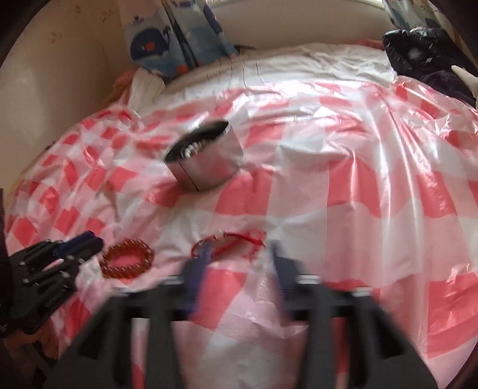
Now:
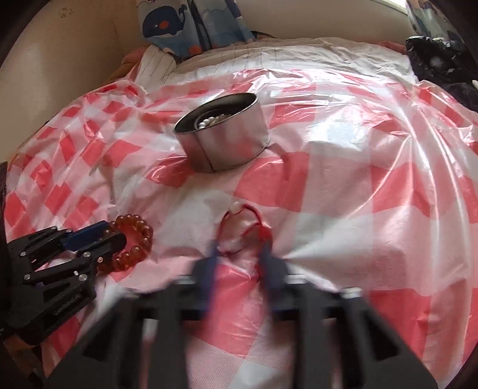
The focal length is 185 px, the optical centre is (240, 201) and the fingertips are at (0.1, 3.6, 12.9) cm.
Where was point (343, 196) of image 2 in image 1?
[301, 204]
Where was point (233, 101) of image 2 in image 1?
[210, 129]
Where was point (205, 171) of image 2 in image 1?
[192, 191]
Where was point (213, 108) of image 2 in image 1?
[195, 136]
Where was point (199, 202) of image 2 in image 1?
[188, 218]
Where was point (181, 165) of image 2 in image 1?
[172, 188]
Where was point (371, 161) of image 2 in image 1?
[329, 171]
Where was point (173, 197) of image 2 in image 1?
[167, 215]
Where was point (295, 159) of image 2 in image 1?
[262, 174]
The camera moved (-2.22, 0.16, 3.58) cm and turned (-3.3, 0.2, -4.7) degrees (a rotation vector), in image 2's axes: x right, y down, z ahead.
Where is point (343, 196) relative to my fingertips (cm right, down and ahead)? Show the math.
Match in image 1: (301, 204)
Lens distortion: too large to triangulate
Depth ≈ 12.0 cm
Right of the camera ≈ 7.5 cm
Down from the camera ≈ -0.3 cm
From the fingertips = (right, down, depth) - fingertips = (7.5, -0.3, 12.0) - (0.1, 3.6, 12.9) = (7.4, -3.9, -0.9) cm
If I closed now, would that point be between the fingertips? no
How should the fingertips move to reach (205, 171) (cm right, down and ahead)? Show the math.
Match in image 1: (192, 191)
Lens distortion: small
With the camera's turn undone = (192, 191) rotated by (3.3, -0.2, 4.7) degrees = (192, 176)
Shift in x = 192 - 205 = -13 px
Pixels from centre = 192 - 240 = -48 px
Depth = (focal length · move right - pixels from centre · move ahead) / shift = (185 · (-2.22) - (-48) · 3.58) / (-13) = (-410.7 - (-171.84)) / (-13) = -238.86 / (-13) = 18.4 cm
Right of the camera = (x - centre x) · depth / focal length = (205 - 240) · 18.4 / 185 = -3.5 cm
Down from the camera = (y - centre y) · depth / focal length = (171 - 201) · 18.4 / 185 = -3.0 cm
From the fingertips = (right, down, depth) - fingertips = (-3.5, -3.0, 18.4) - (0.1, 3.6, 12.9) = (-3.6, -6.6, 5.5) cm
If I closed now, would that point be between the fingertips? no
